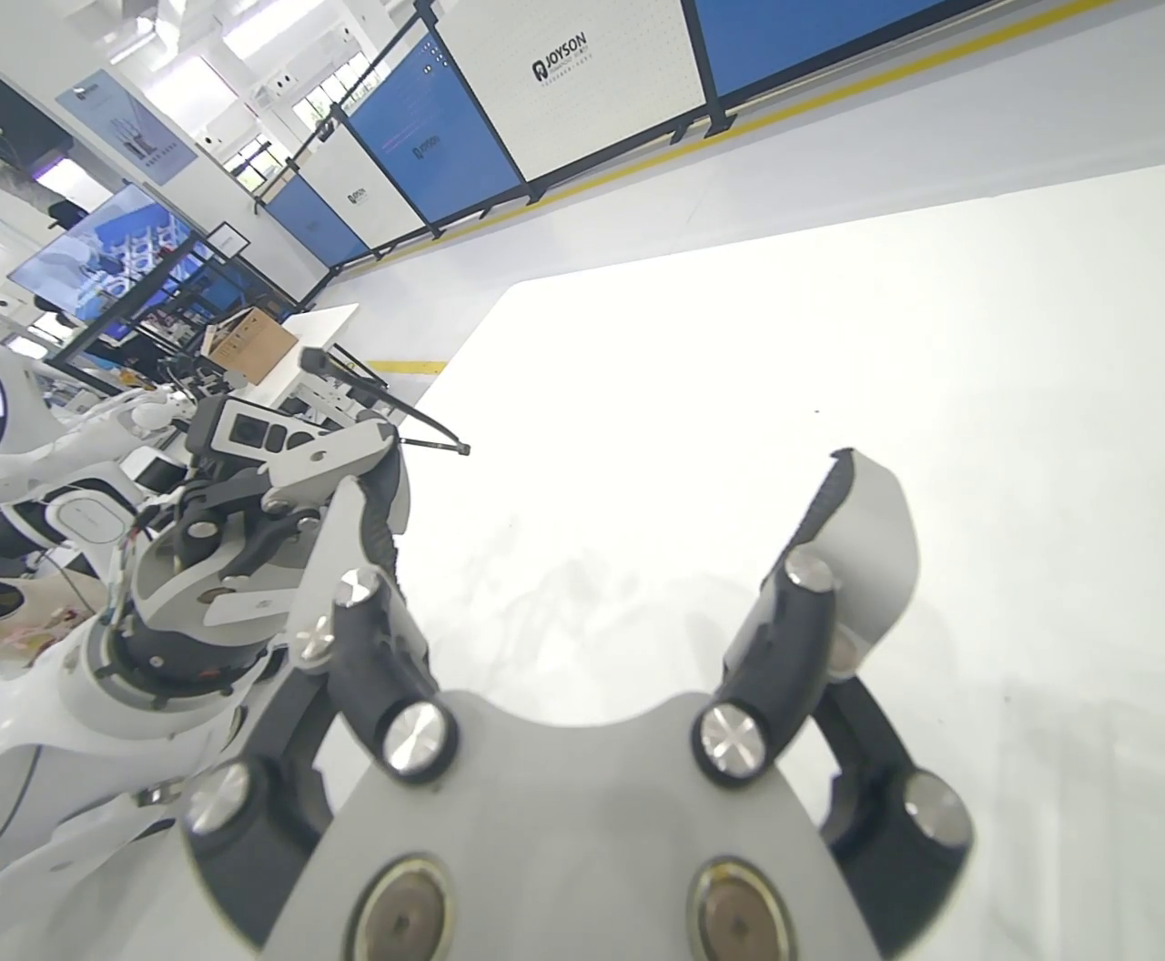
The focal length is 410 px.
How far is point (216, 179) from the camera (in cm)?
363.2
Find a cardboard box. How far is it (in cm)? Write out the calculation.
Pixel: (248, 341)
Edges: (225, 368), (268, 315)
Span in pixels = √((268 − 225)² + (368 − 315)²) = 68 px
True span ≈ 22.3 cm
Distance from the camera = focal length × true span / span in pixels = 410 × 22.3 / 68 = 134.5 cm
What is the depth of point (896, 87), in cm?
156.7
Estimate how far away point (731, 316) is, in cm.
39.0
